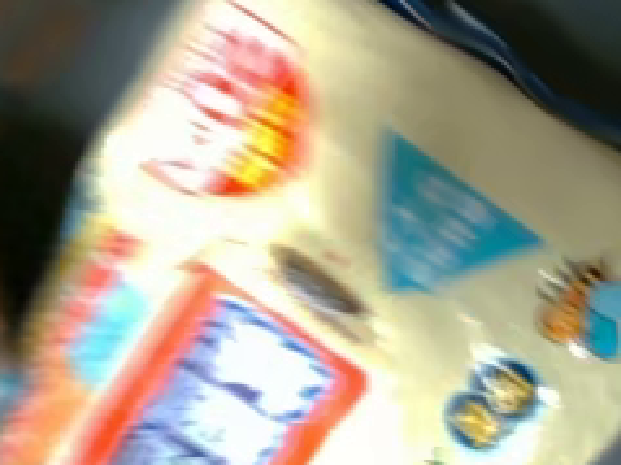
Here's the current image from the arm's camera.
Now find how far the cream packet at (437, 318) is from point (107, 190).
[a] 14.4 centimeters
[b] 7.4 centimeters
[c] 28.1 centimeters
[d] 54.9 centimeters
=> b
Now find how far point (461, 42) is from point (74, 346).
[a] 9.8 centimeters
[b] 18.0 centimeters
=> a
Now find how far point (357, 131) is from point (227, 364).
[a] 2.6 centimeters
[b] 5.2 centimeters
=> b
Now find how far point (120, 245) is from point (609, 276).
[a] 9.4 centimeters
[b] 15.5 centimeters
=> a
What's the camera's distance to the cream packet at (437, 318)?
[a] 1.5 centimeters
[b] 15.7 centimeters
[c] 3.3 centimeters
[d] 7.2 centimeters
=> b
